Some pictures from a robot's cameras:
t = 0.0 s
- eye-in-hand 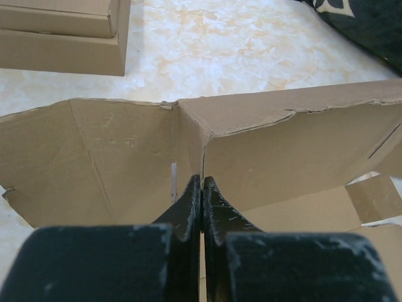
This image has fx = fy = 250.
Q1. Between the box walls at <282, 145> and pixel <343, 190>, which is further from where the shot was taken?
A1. pixel <343, 190>

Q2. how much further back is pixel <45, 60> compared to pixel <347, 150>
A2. 5 centimetres

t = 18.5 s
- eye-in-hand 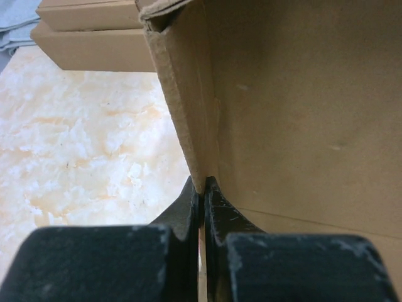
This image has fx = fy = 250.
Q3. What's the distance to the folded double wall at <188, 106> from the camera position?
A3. 9 centimetres

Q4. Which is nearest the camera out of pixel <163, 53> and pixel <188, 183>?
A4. pixel <163, 53>

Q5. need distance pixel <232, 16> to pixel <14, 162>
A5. 32 centimetres

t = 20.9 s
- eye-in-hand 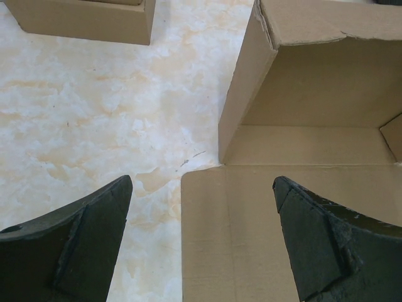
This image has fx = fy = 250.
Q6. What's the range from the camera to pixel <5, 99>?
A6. 32 centimetres

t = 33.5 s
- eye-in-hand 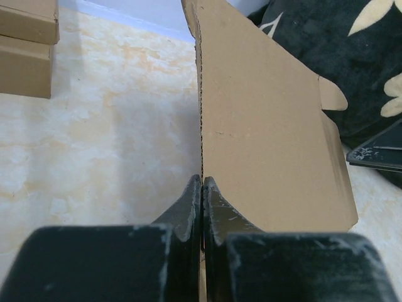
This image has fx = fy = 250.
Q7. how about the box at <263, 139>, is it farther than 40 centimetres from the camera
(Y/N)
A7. N

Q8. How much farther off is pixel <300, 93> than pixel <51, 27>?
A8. 7 centimetres

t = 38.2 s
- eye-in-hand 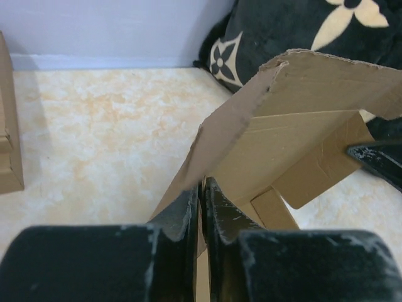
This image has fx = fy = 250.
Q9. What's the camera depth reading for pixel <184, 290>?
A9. 7 centimetres

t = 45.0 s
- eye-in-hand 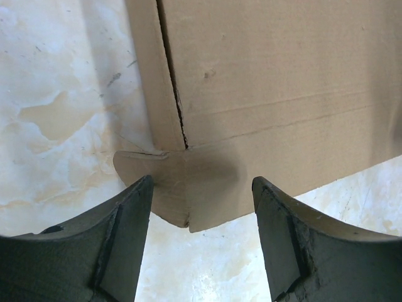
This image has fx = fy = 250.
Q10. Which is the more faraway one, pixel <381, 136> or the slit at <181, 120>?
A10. pixel <381, 136>

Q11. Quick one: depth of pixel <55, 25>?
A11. 16 centimetres

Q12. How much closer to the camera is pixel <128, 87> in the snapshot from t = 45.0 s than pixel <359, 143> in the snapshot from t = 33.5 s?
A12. 40 centimetres

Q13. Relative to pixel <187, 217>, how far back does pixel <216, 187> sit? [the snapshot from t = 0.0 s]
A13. 4 centimetres

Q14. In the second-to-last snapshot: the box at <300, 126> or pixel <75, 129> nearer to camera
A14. the box at <300, 126>

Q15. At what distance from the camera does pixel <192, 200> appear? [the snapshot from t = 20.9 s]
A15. 30 centimetres

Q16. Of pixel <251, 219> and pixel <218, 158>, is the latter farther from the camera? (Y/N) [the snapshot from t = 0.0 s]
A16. N

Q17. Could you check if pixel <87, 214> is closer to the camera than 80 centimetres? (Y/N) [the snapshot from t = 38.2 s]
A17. Y

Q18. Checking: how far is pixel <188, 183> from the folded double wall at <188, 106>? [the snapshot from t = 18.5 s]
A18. 5 centimetres

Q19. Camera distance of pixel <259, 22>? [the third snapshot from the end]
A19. 59 centimetres

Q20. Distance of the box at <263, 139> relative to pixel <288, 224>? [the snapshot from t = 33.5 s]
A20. 9 centimetres

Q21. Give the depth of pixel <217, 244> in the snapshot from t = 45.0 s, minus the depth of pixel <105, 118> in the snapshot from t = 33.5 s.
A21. -10 centimetres

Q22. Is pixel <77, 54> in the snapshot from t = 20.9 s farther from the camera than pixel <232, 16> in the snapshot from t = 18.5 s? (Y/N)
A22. Y

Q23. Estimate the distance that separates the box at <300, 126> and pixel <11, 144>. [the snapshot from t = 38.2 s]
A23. 32 centimetres

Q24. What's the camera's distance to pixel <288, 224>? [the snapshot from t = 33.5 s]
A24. 25 centimetres

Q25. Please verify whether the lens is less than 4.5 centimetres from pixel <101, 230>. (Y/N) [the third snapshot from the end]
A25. Y

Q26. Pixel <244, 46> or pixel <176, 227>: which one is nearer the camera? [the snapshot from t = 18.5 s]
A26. pixel <176, 227>

